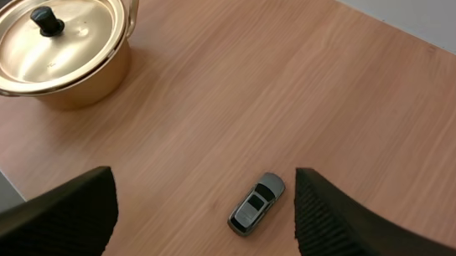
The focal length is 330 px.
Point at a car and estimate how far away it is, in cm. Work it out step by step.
Position in the image: (265, 193)
Edges: (234, 231), (278, 176)
Size in the image = √((278 − 234)² + (231 − 176)²) = 70 px
Physical size ≈ 6.7 cm
Distance from the camera = focal length × physical size ÷ size in the image = 330 × 6.7 ÷ 70 = 31.6 cm
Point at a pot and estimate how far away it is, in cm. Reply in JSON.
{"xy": [54, 47], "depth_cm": 36.3}
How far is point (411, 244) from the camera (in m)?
0.065
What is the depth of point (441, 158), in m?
0.339
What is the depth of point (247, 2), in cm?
48.2
